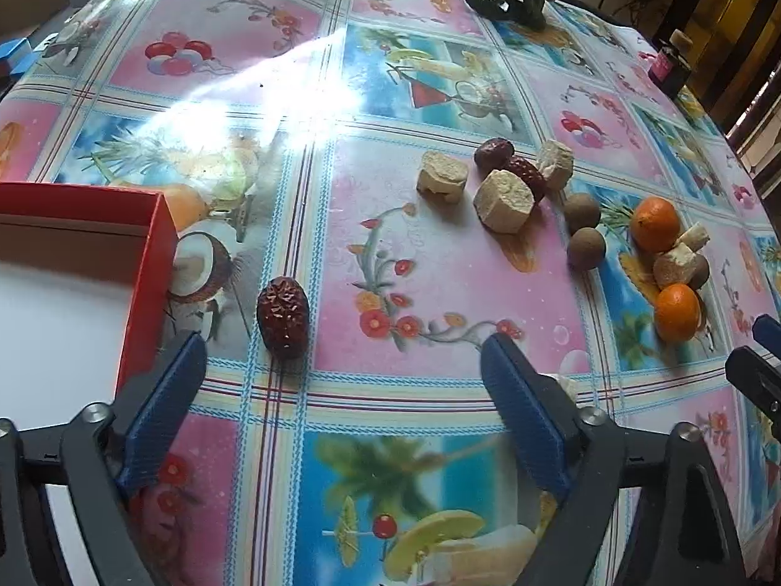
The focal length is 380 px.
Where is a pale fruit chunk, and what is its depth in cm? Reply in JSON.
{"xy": [441, 174], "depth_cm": 17.6}
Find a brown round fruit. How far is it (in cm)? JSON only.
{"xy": [283, 305], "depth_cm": 12.9}
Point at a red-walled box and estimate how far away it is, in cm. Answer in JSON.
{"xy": [18, 303], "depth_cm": 11.7}
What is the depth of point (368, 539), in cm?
10.1
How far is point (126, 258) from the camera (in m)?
0.140
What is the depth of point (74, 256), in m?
0.135
